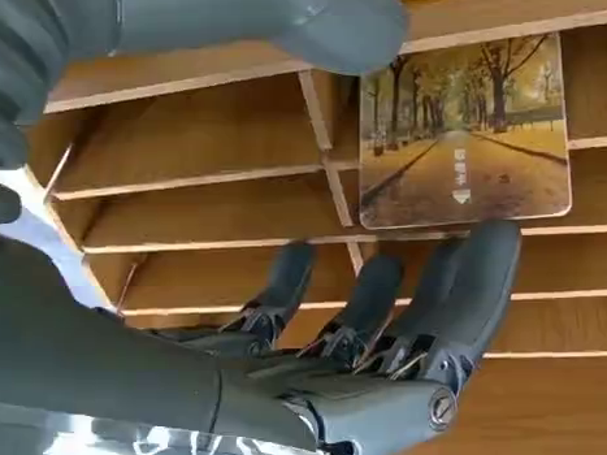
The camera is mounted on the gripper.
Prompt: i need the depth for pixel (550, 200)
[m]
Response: 0.141 meters

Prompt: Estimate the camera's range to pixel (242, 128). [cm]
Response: 19.2 centimeters

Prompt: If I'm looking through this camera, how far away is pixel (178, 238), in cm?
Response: 20.8 centimeters

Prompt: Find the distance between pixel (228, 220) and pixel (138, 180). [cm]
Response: 3.2 centimeters

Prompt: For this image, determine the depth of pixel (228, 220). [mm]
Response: 203 millimeters

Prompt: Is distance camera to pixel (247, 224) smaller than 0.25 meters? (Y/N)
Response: Y

